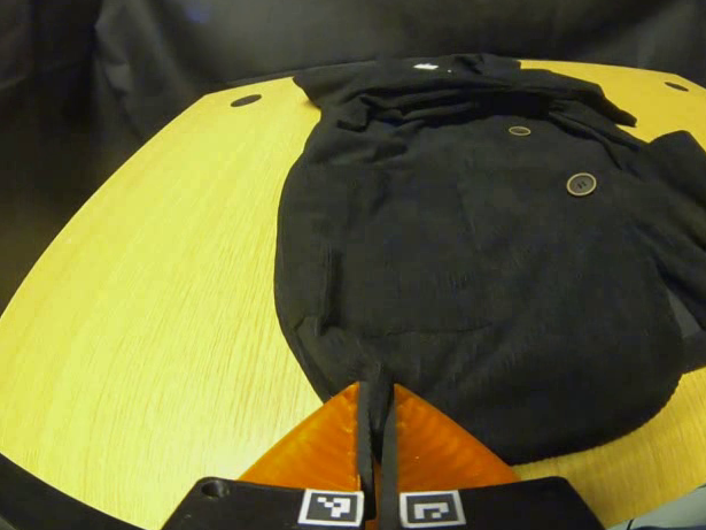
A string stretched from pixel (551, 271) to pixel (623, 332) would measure 2.0 inches.
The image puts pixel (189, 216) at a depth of 10.5 inches.
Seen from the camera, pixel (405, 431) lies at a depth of 4.1 inches.
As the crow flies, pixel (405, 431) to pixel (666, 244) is 7.0 inches.
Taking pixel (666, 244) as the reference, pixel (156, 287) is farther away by 2.6 inches.
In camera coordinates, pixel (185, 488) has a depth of 4.6 inches.
